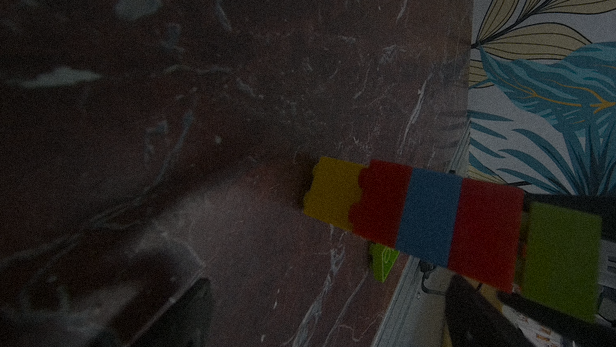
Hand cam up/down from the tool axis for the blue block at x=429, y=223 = up
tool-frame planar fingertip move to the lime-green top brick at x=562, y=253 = 79 mm right, 13 mm up
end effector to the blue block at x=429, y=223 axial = 13 mm
